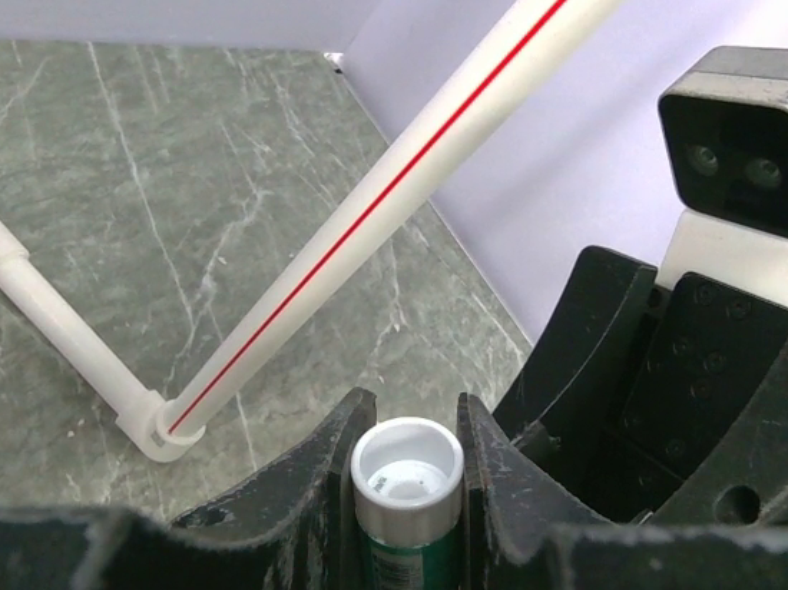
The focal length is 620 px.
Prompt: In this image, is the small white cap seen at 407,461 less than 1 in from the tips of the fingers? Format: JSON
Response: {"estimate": false}

